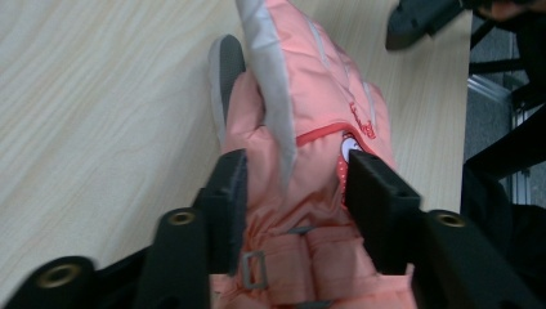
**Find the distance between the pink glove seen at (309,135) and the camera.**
It's roughly 9.6 centimetres from the lens.

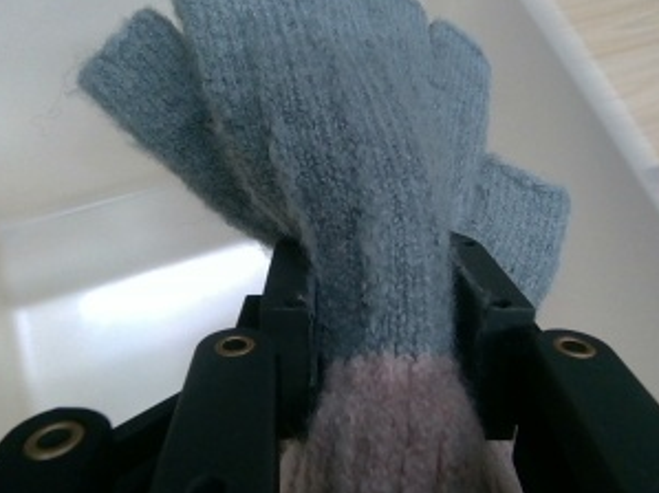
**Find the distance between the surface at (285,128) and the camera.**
It's roughly 8.9 centimetres from the lens.

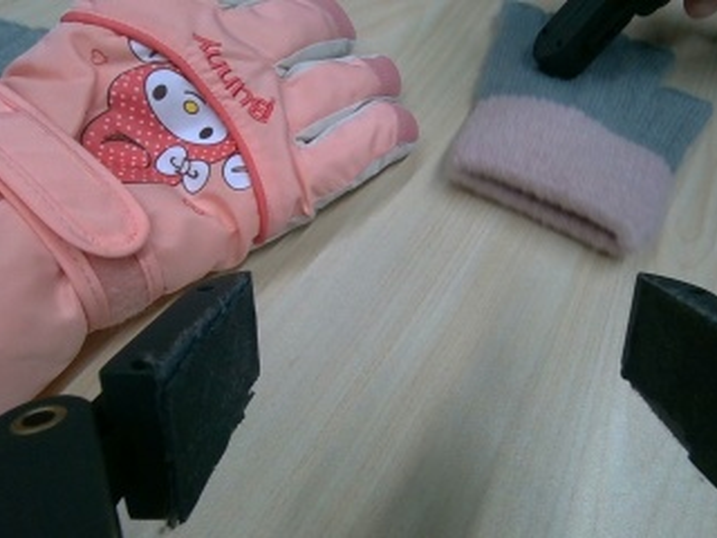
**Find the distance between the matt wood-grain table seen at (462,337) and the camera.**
It's roughly 15.7 centimetres from the lens.

